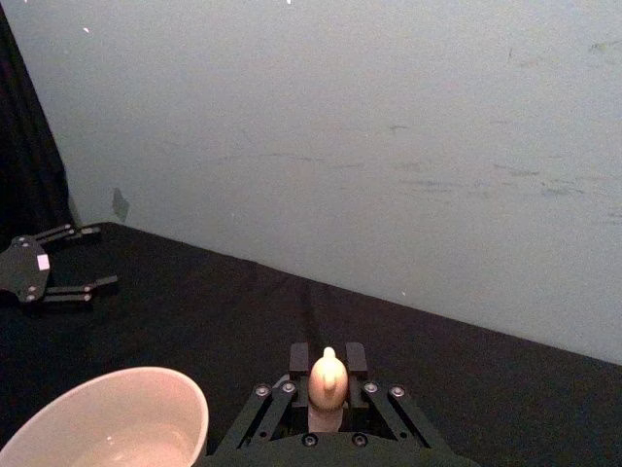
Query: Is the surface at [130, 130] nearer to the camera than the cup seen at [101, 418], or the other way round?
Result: The cup seen at [101, 418].
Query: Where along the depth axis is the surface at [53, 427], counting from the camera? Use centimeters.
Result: 27.3cm.
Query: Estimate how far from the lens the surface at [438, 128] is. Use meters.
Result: 0.390m.
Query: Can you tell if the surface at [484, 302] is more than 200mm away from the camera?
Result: Yep.
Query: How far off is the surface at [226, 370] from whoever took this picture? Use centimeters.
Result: 40.2cm.
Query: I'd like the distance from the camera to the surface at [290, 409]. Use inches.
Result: 5.1in.
